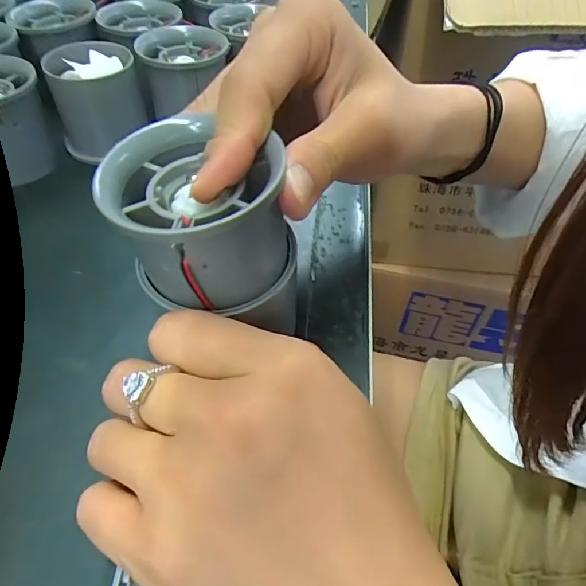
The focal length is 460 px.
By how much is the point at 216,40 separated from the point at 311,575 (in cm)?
29.8

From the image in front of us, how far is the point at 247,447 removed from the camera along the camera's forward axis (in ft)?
0.359

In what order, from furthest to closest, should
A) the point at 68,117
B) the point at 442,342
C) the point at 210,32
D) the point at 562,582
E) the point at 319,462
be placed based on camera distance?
1. the point at 442,342
2. the point at 210,32
3. the point at 68,117
4. the point at 562,582
5. the point at 319,462

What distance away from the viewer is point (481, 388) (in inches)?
13.46

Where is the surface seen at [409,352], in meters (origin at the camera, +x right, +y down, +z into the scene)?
(0.204, 0.105, 0.795)

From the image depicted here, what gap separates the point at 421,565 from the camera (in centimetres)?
11.5

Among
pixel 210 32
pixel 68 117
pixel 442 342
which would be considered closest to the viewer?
pixel 68 117

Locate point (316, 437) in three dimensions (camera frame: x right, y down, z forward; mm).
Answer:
(6, 37, 116)

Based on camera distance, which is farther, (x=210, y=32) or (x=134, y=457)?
(x=210, y=32)

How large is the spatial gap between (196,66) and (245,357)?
0.687ft

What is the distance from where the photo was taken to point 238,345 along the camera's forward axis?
4.95 inches

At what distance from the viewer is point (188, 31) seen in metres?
0.293

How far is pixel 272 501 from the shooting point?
0.350 feet

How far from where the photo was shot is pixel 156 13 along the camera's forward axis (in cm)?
32.1

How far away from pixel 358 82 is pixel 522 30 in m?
0.195

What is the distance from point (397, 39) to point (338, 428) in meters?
0.451

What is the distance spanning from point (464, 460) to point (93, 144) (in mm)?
324

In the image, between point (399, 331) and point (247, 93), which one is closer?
point (247, 93)

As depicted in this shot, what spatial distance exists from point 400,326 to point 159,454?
2.212 ft

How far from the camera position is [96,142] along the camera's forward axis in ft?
0.929

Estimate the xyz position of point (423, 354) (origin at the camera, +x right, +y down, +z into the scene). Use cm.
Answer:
(22.6, 10.6, 78.7)

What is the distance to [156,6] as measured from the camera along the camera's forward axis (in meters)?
0.323
